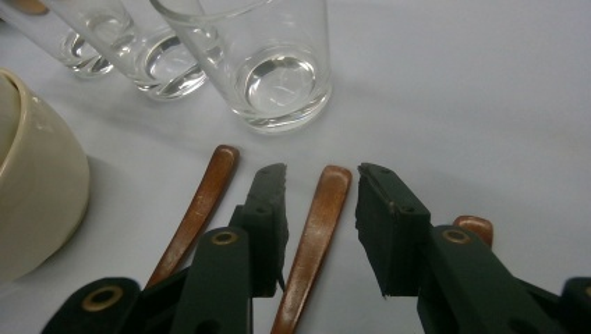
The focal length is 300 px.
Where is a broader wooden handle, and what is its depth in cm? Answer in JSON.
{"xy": [331, 188], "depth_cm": 15.3}
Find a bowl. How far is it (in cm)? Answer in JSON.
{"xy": [43, 167], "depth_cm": 13.8}
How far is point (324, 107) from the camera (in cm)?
18.2
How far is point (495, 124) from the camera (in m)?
0.156
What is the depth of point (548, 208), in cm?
13.4
